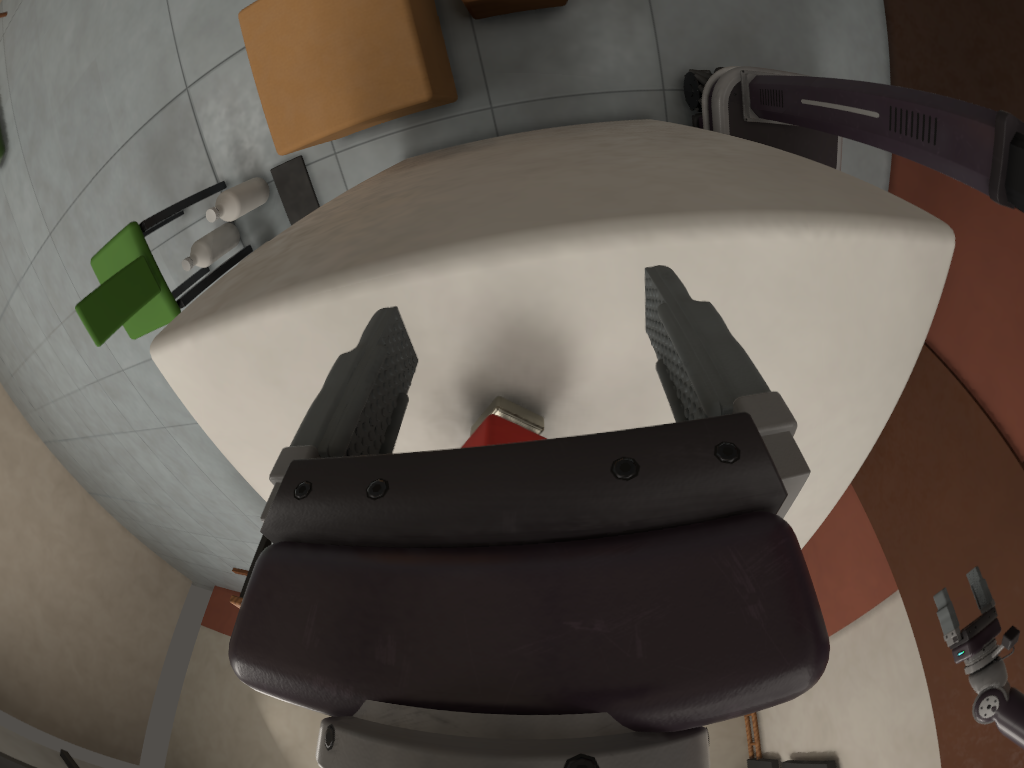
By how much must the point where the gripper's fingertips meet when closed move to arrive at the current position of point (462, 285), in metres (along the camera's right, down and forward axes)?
(-0.032, -0.029, 0.067)

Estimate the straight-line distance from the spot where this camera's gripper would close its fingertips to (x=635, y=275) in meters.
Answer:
0.094

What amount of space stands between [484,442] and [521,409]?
0.054 meters

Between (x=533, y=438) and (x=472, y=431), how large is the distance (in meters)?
0.055

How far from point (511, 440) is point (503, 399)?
4.2cm

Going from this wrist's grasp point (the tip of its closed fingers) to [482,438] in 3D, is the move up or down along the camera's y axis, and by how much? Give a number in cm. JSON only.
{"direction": "down", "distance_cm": 5.8}

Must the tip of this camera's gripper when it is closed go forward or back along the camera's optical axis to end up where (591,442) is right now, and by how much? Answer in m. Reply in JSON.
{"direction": "back", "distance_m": 0.085}

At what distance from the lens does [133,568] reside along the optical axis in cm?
343.5

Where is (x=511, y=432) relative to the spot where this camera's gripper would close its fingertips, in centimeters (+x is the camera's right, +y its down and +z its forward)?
(-0.5, 5.6, 8.5)

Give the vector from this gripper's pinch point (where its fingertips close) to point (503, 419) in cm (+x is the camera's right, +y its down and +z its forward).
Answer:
(-0.9, 4.8, 8.9)

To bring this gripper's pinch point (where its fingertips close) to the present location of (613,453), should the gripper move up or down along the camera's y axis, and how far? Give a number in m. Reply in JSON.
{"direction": "down", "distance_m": 0.038}

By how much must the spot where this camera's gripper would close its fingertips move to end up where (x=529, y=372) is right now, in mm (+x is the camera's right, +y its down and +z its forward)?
(7, 19, 105)

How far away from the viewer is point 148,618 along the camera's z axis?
3.369 meters

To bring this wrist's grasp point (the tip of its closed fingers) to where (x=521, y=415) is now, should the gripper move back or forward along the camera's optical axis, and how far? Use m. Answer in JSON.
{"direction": "forward", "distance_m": 0.115}

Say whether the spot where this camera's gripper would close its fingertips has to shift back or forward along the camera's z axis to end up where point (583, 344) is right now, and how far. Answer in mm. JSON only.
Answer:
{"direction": "forward", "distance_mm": 90}

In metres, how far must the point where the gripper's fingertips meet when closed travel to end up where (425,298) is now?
0.094

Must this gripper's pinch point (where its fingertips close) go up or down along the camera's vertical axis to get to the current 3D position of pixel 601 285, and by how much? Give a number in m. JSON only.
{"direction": "up", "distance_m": 0.029}

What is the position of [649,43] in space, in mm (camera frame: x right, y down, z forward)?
(368, -912, 737)

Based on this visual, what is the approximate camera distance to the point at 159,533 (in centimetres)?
321.8

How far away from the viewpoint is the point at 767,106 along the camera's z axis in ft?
1.841
